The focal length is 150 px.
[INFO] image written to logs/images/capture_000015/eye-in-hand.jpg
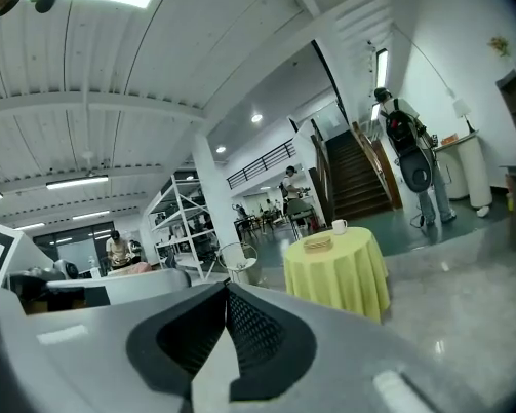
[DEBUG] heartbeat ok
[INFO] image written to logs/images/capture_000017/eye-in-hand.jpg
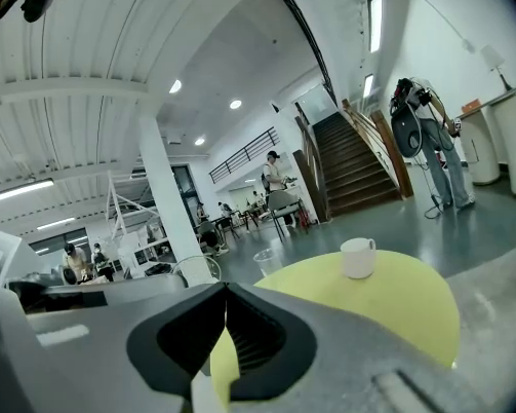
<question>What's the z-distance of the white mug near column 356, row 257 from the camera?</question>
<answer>0.38 m</answer>
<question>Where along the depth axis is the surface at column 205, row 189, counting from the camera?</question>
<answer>7.15 m</answer>
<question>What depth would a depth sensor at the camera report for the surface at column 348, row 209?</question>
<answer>2.48 m</answer>
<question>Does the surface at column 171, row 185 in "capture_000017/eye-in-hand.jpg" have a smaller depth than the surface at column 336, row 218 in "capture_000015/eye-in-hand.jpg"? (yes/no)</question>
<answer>yes</answer>
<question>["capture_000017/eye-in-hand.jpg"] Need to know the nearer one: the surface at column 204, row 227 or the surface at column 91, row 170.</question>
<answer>the surface at column 91, row 170</answer>
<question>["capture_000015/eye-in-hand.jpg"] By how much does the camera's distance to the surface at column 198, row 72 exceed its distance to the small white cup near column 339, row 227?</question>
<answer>0.36 m</answer>
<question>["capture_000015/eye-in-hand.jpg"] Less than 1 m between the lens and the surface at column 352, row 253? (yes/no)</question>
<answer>yes</answer>
